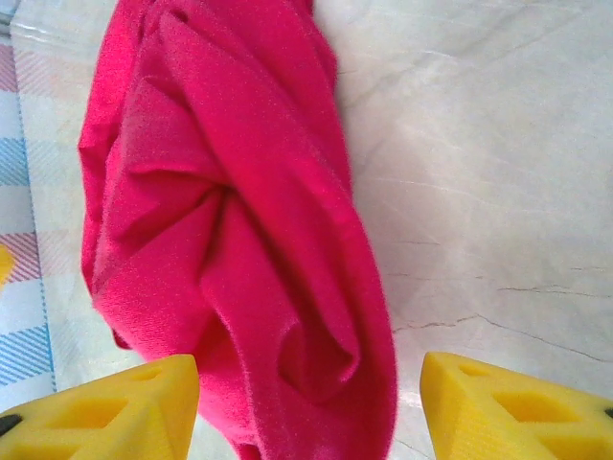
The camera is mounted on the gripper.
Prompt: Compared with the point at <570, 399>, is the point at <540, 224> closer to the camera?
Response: No

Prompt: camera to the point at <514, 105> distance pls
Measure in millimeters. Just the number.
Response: 151

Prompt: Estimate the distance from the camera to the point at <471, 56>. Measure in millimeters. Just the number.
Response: 160

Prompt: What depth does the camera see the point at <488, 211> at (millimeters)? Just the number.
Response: 160

